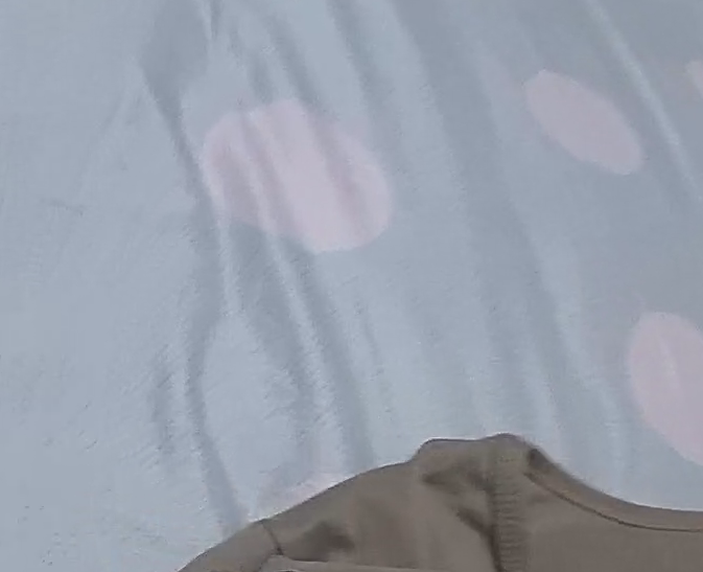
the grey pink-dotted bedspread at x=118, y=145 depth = 25.9 cm.
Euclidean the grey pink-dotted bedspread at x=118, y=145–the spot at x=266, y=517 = 13.7 cm.
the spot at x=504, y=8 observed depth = 41.8 cm.
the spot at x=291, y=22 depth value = 33.5 cm.
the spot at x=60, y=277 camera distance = 22.2 cm.
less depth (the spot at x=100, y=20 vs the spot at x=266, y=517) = The spot at x=266, y=517.
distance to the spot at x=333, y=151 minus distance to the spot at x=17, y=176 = 5.8 cm.
